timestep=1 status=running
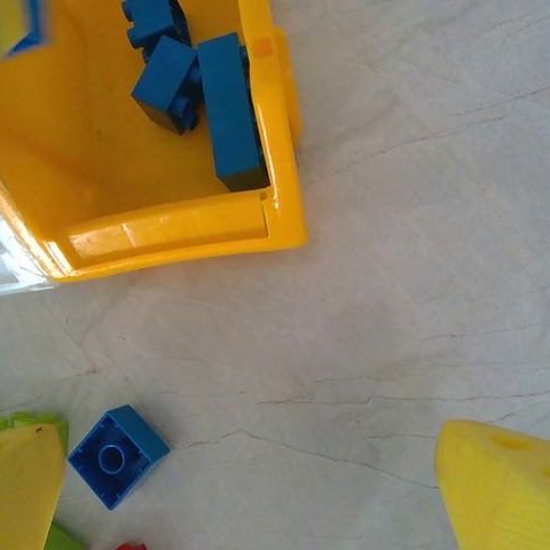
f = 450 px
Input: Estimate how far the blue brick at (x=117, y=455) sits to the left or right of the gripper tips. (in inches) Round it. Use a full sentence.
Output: The left/right gap between the gripper fingers and the blue brick at (x=117, y=455) measures 2 inches to the left.
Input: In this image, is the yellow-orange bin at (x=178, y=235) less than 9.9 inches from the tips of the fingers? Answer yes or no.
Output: Yes
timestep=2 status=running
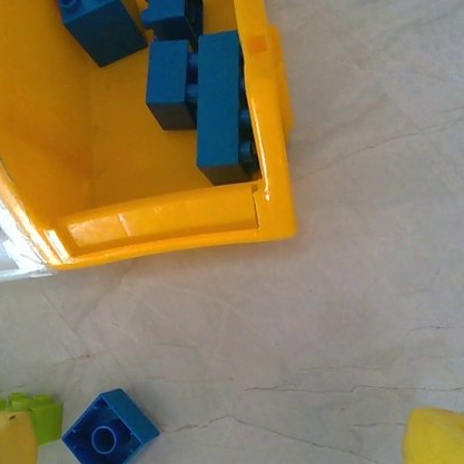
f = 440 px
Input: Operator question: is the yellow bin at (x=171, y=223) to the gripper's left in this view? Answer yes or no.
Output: Yes
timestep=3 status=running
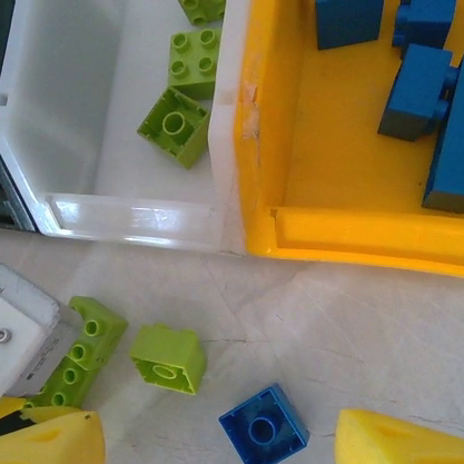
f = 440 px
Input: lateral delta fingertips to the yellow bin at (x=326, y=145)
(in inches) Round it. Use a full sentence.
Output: The off-center distance of the yellow bin at (x=326, y=145) from the gripper centerline is 2 inches to the right.
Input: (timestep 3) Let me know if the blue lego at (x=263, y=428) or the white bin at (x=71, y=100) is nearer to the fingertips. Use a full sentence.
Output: Comparing distances from the fingertips to the blue lego at (x=263, y=428) and to the white bin at (x=71, y=100), the shorter one belongs to the blue lego.
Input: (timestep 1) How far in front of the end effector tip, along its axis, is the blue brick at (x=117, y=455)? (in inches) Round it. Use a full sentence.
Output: Moving straight along its axis, the tool tip reaches the level of the blue brick at (x=117, y=455) after 3 inches.
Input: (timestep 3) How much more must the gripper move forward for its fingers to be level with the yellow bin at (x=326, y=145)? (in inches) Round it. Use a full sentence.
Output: Along the gripper's pointing direction, the yellow bin at (x=326, y=145) lies ahead of the fingertips by 7 inches.
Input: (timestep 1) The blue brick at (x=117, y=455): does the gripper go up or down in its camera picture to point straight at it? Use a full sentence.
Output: Seen from the hand camera, aiming at the blue brick at (x=117, y=455) calls for a shift down.
